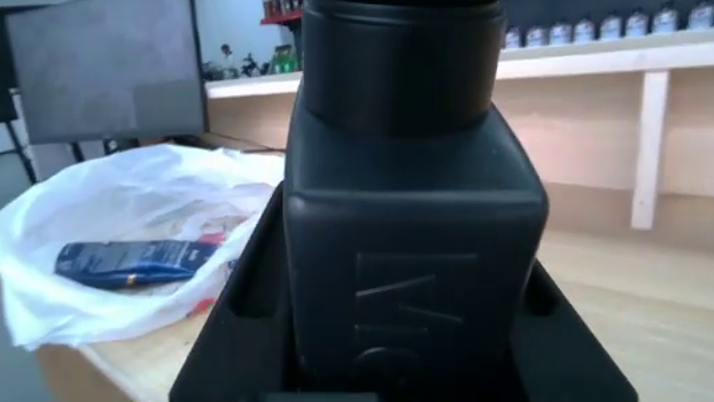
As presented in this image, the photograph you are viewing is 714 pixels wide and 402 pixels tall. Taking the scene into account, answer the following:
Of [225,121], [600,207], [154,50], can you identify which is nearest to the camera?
[600,207]

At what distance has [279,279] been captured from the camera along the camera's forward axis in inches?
3.46

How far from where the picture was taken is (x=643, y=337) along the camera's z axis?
321mm

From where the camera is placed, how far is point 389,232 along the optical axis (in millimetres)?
61

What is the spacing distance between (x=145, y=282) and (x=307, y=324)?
1.602 ft

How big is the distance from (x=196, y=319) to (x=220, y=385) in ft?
1.279

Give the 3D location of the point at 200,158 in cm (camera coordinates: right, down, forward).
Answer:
(-21.8, -5.8, 61.0)

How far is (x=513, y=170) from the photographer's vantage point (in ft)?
0.212

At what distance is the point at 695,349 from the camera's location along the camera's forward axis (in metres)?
0.303

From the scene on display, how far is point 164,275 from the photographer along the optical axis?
0.493 metres

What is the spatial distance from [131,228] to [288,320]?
0.607 metres

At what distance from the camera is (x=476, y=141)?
7.0 cm

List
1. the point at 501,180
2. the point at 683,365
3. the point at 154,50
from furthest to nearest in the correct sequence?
1. the point at 154,50
2. the point at 683,365
3. the point at 501,180

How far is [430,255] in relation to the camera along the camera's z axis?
2.46 inches

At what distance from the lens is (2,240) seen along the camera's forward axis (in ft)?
1.384

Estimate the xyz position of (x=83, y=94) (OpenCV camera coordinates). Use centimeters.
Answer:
(-57.0, -22.2, 90.3)

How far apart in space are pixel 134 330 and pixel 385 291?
37.9 cm

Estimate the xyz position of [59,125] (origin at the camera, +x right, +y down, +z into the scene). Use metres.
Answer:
(-0.647, -0.164, 0.940)

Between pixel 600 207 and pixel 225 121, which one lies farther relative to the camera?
pixel 225 121

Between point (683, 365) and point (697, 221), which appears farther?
point (697, 221)

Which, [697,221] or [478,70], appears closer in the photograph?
[478,70]

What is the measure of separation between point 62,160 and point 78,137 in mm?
437

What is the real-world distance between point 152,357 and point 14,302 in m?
0.138
